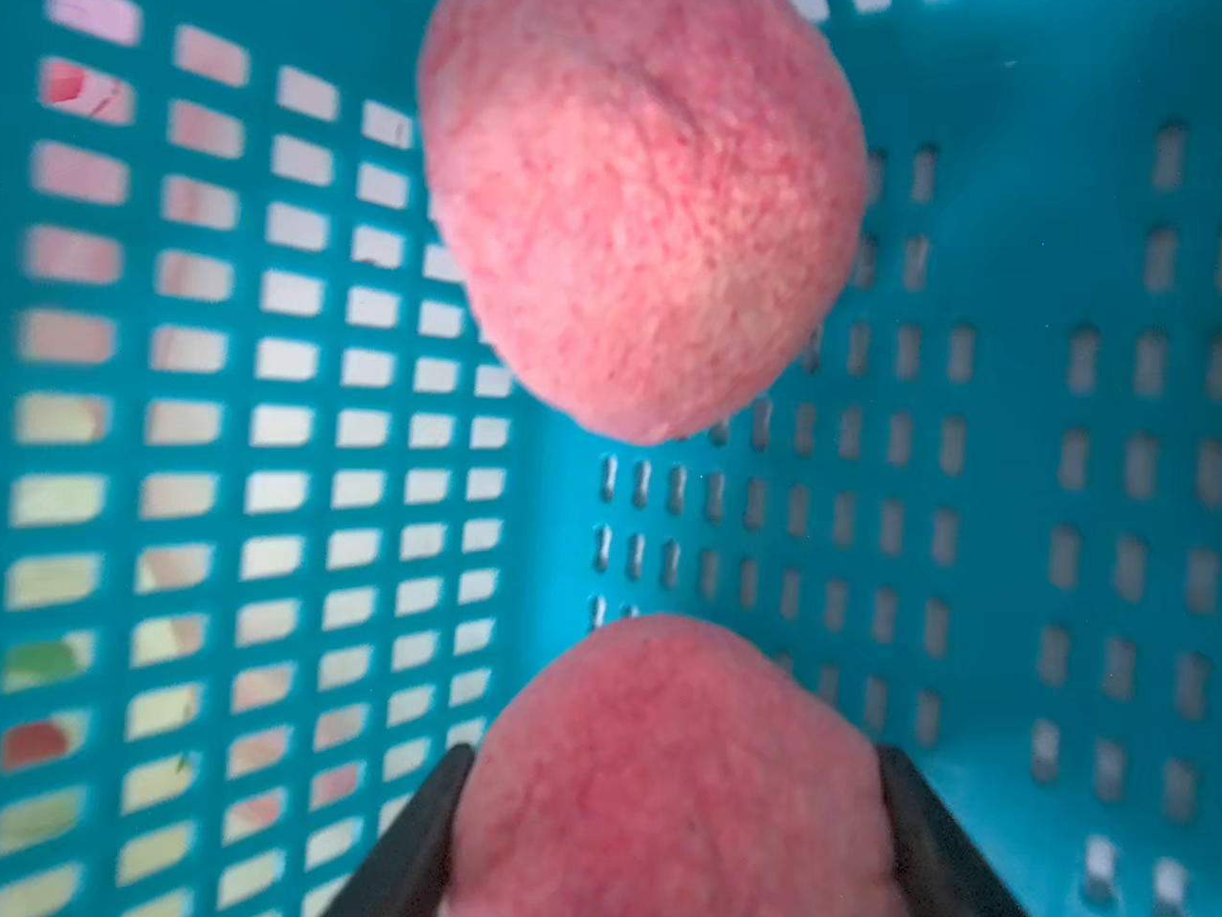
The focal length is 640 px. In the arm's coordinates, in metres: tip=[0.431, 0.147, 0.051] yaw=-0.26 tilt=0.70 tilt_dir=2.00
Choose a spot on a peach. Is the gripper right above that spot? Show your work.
Peach: pixel (670, 839)
Where the gripper would land: (675, 783)
Gap right in the image ~ 0.013 m
Gap up in the image ~ 0.007 m, after correcting for the viewing angle (in raw pixels, the point is below the landing spot)
Image right, in the arm's axes = (cos(yaw), sin(yaw)) = (cos(-0.26), sin(-0.26)) = (0.966, -0.257)
Image up, in the arm's axes = (-sin(yaw), cos(yaw)) = (0.257, 0.966)
Move = gap right * image right + gap up * image up = 0.013 * (0.966, -0.257) + 0.007 * (0.257, 0.966) = (0.014, 0.003) m
Target = tip + move = (0.431, 0.147) + (0.014, 0.003) = (0.445, 0.150) m
Length of the move = sqrt(0.014**2 + 0.003**2) = 0.014 m
Lined up (within 0.02 m)? 0.014 < 0.02, so yes
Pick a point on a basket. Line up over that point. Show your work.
Basket: pixel (1135, 544)
Where the gripper would land: (675, 783)
Gap right in the image ~ 0.062 m
Gap up in the image ~ 0.033 m
Image right, in the arm's axes = (cos(yaw), sin(yaw)) = (cos(-0.26), sin(-0.26)) = (0.966, -0.257)
Image up, in the arm's axes = (-sin(yaw), cos(yaw)) = (0.257, 0.966)
Move = gap right * image right + gap up * image up = 0.062 * (0.966, -0.257) + 0.033 * (0.257, 0.966) = (0.068, 0.016) m
Target = tip + move = (0.431, 0.147) + (0.068, 0.016) = (0.499, 0.163) m
Length of the move = sqrt(0.068**2 + 0.016**2) = 0.070 m
Lined up before the move (within 0.02 m)? 0.070 >= 0.02, so no
